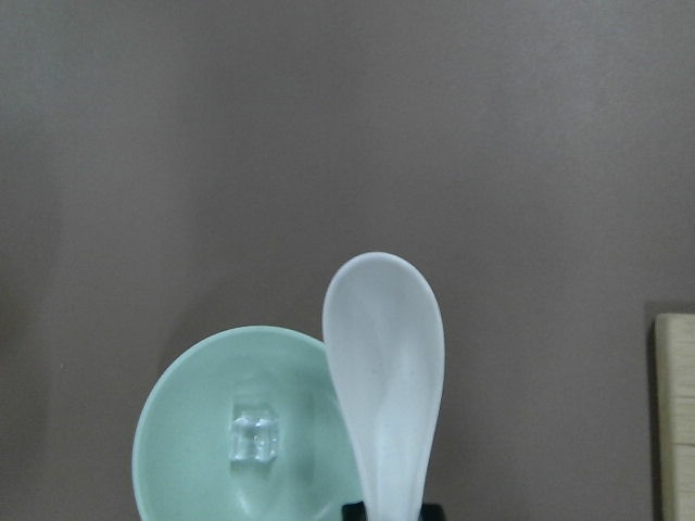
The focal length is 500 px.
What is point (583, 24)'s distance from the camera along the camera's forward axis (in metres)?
0.293

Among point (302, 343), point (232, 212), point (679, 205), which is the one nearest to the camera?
point (302, 343)

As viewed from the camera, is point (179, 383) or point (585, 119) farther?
point (585, 119)

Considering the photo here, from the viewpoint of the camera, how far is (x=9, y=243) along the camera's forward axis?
35.1cm

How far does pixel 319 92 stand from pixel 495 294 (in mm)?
166

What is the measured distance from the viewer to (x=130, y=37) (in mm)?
352

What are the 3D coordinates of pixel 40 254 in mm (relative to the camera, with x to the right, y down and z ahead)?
(-212, -3, 345)

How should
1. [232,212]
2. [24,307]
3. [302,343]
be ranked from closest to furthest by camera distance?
[302,343], [232,212], [24,307]

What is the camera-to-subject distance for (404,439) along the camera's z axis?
0.152 m

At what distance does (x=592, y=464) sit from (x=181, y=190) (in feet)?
0.954

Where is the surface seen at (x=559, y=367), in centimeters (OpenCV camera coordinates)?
(11.5, 5.9, 27.4)

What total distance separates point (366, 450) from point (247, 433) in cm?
16.6

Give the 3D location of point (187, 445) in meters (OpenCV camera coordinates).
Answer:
(-0.090, 0.104, 0.281)

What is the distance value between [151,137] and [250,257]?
0.111m

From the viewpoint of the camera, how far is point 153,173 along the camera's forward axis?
1.100 feet

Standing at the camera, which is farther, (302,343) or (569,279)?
(569,279)

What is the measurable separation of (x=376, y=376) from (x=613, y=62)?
24.4 centimetres

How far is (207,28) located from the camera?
34.1 cm

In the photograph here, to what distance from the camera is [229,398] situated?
295 millimetres

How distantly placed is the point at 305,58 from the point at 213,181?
100 millimetres

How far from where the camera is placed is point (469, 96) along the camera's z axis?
0.301 meters

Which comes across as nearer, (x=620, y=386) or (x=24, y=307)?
(x=620, y=386)

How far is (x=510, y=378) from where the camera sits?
0.912 ft
